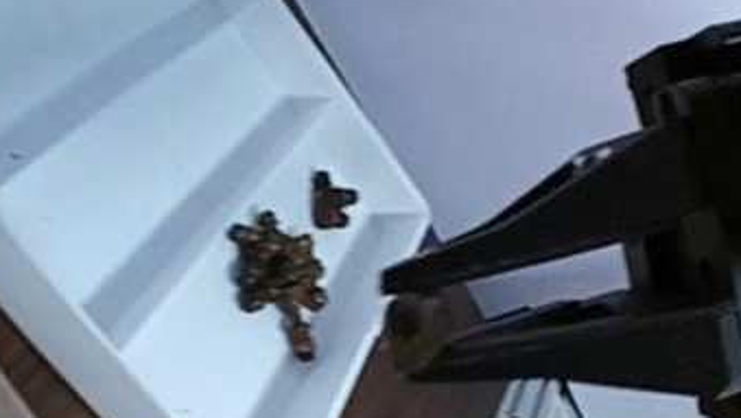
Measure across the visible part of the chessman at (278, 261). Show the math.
True size ≈ 7.6 cm
Opposite edges: (272, 214), (289, 346)
Apparent size = √((289 - 272)² + (346 - 214)²) = 133 px
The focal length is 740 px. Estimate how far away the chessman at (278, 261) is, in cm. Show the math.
Distance from the camera = focal length × true size / apparent size = 740 × 7.6 / 133 = 42.3 cm
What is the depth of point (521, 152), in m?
0.599
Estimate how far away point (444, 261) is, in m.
0.168
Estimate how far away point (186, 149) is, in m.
0.398
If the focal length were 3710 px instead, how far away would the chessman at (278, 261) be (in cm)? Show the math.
Distance from the camera = focal length × true size / apparent size = 3710 × 7.6 / 133 = 212.0 cm
